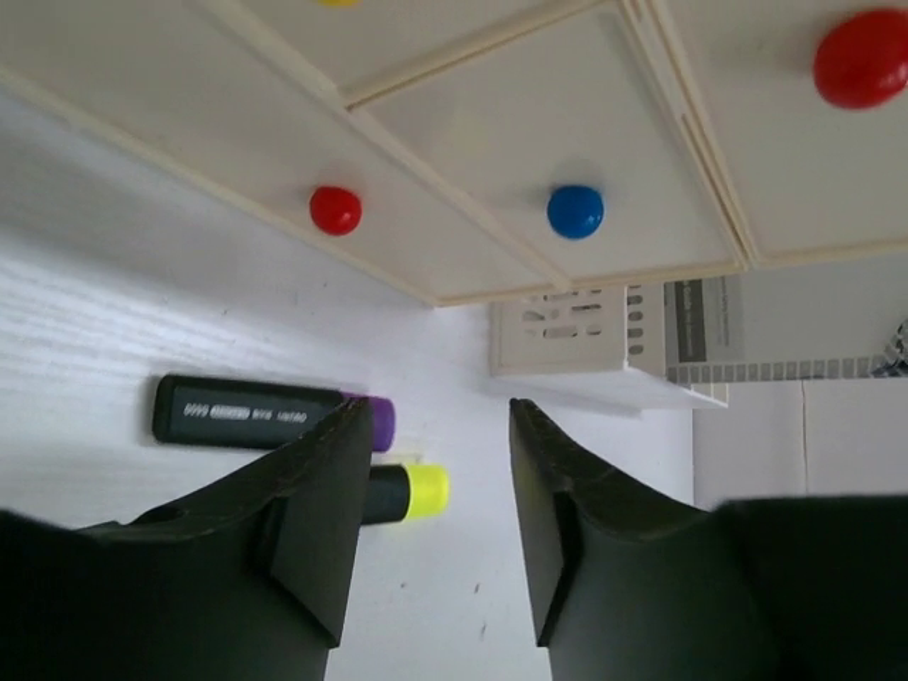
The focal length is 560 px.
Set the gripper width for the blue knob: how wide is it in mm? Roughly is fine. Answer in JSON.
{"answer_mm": 19}

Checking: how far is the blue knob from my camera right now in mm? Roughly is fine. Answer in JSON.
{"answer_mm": 183}

